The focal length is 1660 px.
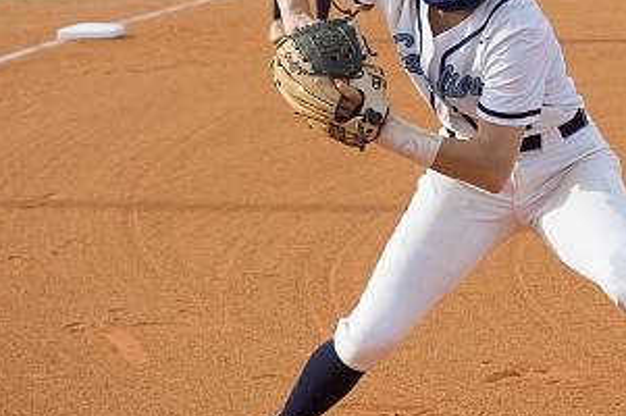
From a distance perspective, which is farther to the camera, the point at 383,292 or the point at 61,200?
the point at 61,200

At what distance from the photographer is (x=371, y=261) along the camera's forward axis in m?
7.54

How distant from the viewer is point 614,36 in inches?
566

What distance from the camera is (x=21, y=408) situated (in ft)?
18.9

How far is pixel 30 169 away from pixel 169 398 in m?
3.89

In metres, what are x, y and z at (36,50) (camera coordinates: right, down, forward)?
(-2.29, -1.31, 14.00)

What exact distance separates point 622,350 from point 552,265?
128cm

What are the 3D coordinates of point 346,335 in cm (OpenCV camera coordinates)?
(10, 37, 484)

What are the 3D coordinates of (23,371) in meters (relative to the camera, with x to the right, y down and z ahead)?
(-1.04, 0.58, 6.17)

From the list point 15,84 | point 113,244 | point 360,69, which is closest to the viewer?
point 360,69

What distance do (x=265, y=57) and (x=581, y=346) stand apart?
7.61 m

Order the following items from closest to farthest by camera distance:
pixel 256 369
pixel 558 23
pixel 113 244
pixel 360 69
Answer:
pixel 360 69
pixel 256 369
pixel 113 244
pixel 558 23

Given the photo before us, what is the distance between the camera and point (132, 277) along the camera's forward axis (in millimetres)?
7342

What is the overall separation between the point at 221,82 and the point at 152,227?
14.0 ft

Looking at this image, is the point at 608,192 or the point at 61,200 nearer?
the point at 608,192

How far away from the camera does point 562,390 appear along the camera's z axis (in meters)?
5.79

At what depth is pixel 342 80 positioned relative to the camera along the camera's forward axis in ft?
14.1

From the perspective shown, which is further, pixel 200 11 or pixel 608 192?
pixel 200 11

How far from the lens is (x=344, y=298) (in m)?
6.97

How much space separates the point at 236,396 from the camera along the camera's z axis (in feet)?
19.2

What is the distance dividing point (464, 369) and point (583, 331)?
24.8 inches

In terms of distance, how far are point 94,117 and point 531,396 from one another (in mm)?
5800

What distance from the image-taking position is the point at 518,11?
4473mm
